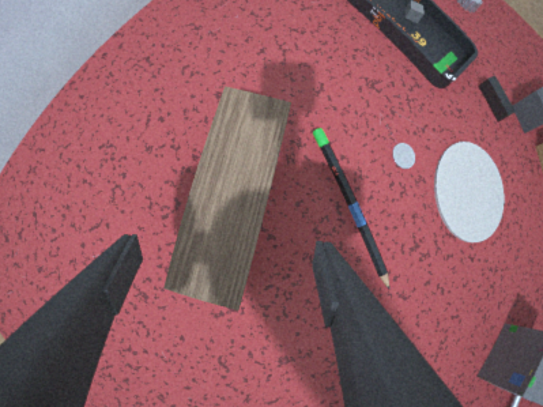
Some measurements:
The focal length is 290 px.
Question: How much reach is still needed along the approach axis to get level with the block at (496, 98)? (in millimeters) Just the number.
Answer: 180

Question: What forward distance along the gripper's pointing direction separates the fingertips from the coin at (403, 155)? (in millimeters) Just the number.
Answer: 141

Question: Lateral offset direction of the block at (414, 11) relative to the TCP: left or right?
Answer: right

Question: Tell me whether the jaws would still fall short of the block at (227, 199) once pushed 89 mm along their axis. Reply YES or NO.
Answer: NO

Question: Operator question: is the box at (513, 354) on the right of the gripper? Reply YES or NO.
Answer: YES

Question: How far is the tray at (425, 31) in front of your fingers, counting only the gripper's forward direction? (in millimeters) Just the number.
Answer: 242

